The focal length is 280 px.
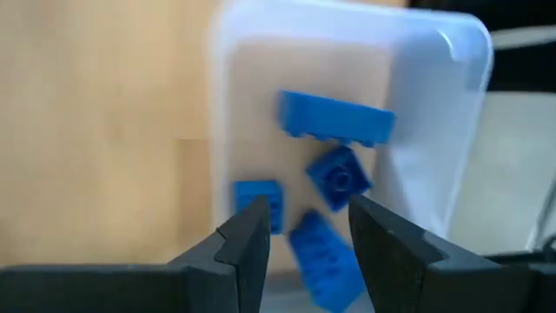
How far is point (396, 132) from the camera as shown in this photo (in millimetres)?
183

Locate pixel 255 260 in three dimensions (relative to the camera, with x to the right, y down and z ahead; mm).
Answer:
(-7, 29, 80)

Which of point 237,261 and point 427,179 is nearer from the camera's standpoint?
point 237,261

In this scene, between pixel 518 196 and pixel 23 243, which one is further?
pixel 518 196

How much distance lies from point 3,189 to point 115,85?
8.8cm

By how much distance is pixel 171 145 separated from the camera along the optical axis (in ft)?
0.572

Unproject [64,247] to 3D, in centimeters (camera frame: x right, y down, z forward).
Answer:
(-13.7, 5.6, 17.6)

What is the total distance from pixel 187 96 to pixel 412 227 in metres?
0.142

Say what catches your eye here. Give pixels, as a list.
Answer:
- clear tray [435, 103]

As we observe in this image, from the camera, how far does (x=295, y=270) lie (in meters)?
0.224

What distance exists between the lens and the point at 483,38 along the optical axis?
0.127 metres

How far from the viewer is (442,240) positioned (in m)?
0.069

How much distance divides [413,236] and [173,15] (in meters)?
0.159

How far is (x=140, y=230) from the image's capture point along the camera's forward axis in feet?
0.610

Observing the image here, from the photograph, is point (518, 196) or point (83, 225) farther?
point (518, 196)

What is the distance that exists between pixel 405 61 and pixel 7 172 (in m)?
0.244

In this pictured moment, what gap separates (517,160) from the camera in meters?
0.257

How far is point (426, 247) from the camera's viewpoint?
0.065m
